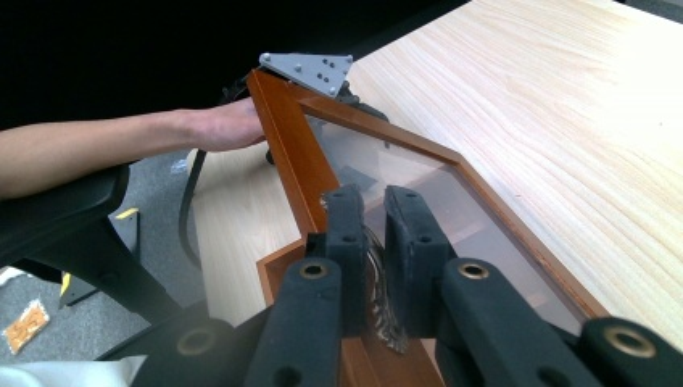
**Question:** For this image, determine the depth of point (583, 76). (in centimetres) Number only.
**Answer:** 39.0

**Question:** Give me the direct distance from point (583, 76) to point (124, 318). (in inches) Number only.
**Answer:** 57.5

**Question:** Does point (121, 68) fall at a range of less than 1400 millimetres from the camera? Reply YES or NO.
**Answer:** YES

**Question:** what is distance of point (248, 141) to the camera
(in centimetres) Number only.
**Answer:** 36.1

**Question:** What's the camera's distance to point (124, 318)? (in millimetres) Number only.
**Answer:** 1237

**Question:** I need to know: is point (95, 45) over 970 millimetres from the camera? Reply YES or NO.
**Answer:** NO

